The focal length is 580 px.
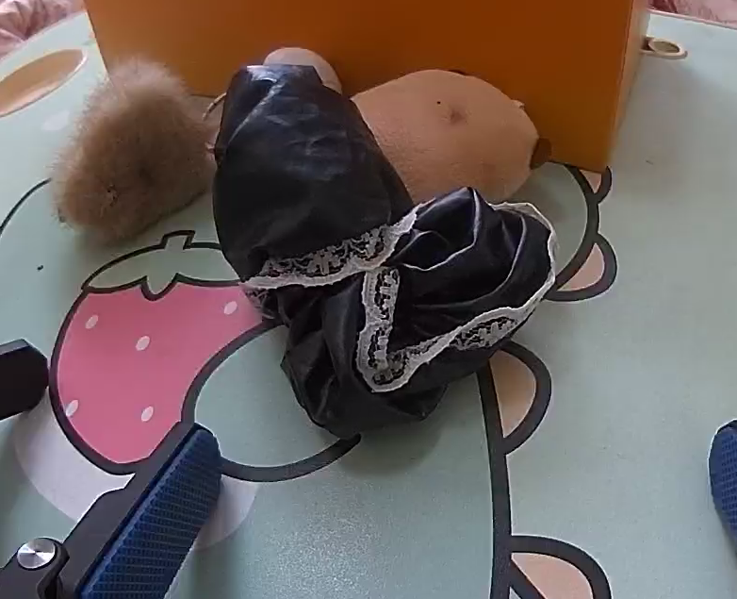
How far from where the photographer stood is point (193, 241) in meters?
0.17

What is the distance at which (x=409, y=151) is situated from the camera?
0.14 metres

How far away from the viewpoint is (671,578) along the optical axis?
0.09m

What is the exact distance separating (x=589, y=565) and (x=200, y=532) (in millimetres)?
76

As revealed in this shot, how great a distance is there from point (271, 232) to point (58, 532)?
84 millimetres

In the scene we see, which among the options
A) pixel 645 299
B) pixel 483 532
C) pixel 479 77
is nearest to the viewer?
pixel 483 532

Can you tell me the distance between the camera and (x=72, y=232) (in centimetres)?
17.9

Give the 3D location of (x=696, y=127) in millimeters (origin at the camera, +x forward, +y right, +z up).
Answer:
(177, 116, 61)

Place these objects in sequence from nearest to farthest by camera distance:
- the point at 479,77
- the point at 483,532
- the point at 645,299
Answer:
the point at 483,532, the point at 645,299, the point at 479,77

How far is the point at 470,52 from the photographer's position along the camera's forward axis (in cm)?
15.7

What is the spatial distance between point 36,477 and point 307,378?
3.01 inches

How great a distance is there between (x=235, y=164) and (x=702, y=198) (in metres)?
0.13

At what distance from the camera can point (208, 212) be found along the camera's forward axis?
17.4 cm

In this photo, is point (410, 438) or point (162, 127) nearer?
point (410, 438)

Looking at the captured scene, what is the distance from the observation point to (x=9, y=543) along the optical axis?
108 millimetres

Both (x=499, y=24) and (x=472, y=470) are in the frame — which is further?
(x=499, y=24)

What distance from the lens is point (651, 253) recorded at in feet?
0.46

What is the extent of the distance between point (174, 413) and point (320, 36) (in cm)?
12.3

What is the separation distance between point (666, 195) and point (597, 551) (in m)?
0.11

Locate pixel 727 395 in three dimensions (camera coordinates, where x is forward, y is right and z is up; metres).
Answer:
(0.110, 0.078, -0.023)

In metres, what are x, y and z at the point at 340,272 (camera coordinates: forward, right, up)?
(0.106, -0.005, 0.005)

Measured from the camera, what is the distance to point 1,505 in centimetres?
11.5

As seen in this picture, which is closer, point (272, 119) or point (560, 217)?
point (272, 119)
